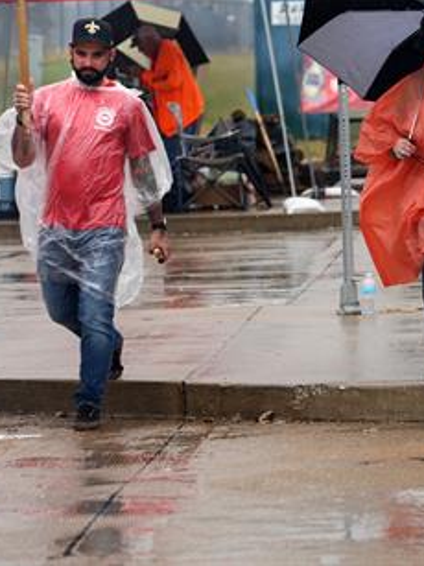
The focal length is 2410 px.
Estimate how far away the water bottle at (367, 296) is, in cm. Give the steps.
Opposite edges: (368, 272), (368, 314)
True span ≈ 26.2 cm
Apparent span = 314 - 272 = 42 px
Depth = focal length × true span / apparent span = 2410 × 26.2 / 42 = 1503.4 cm
